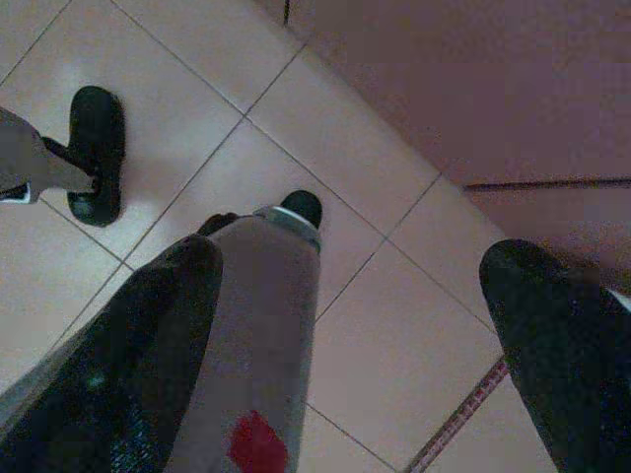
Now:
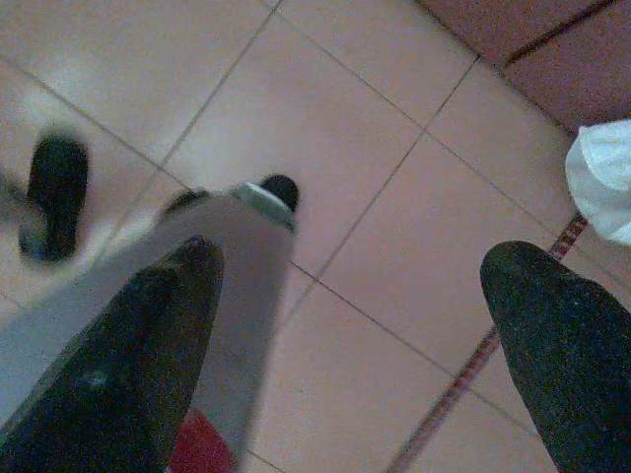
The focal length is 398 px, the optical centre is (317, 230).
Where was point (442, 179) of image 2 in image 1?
[400, 287]
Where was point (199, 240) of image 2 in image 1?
on the gripper
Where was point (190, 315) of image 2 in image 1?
on the gripper
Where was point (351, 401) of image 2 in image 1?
out of view
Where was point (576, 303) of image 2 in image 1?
on the gripper
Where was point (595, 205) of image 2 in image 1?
hidden
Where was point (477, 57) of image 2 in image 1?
[440, 173]
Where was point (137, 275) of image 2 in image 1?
on the gripper
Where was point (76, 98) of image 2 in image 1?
hidden
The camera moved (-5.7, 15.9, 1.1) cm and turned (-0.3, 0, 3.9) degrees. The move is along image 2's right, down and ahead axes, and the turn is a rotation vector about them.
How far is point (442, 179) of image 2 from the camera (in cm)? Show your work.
In image 1: (400, 287)
Lens distortion: small
Without the rotation = (400, 287) rotated by (0.3, 0, -3.9) degrees = (404, 279)
Shift in y = 279 − 179 = 100 px
Pixels from centre = 279 − 230 = 49 px
Depth = (focal length × move down − pixels from centre × move ahead) ÷ shift = (398 × 15.9 − 49 × 1.1) ÷ 100 = (6328.2 − 53.9) ÷ 100 = 6274.3 ÷ 100 = 62.7 cm
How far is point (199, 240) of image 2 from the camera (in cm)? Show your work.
In image 1: it moves with the camera, so can't triangulate
Depth ≈ 9.4 cm
